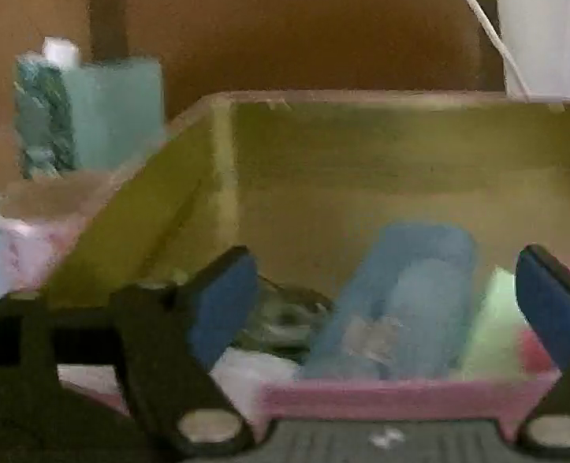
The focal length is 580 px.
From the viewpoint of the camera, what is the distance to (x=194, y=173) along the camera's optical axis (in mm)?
366

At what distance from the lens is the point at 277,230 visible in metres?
0.350

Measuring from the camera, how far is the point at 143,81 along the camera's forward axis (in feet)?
1.353

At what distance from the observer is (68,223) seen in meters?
0.264

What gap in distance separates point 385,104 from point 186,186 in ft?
0.498

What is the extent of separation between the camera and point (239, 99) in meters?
0.403

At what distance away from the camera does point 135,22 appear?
450 mm

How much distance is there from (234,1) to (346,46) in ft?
0.334

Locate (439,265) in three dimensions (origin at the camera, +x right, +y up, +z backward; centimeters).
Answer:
(6.6, -1.6, -24.7)

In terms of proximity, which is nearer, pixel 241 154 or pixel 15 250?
pixel 15 250

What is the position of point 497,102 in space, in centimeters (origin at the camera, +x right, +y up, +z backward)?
(15.0, 9.0, -38.5)

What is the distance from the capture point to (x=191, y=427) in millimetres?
64

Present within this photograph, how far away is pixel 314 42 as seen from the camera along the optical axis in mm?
465

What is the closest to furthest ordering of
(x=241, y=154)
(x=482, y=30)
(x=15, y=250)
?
(x=15, y=250), (x=241, y=154), (x=482, y=30)

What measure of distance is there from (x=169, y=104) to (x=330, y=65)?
14.0 centimetres

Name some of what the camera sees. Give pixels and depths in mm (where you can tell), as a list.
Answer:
- light blue rolled cloth [407,306]
- pink tin box [399,397]: 122 mm

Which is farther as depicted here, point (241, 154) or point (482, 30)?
point (482, 30)

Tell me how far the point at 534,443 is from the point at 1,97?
20.84 inches
